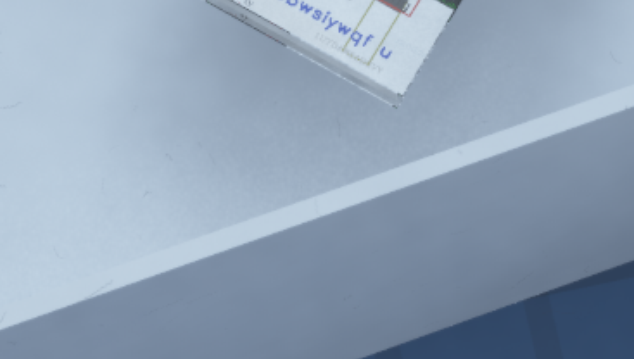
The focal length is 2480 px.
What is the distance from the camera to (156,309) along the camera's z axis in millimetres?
679

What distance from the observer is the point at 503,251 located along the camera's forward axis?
2.460 feet

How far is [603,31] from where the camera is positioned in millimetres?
841

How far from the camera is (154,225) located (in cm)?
82.7

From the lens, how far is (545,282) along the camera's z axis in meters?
0.81

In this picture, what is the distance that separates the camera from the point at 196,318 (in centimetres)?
70.0
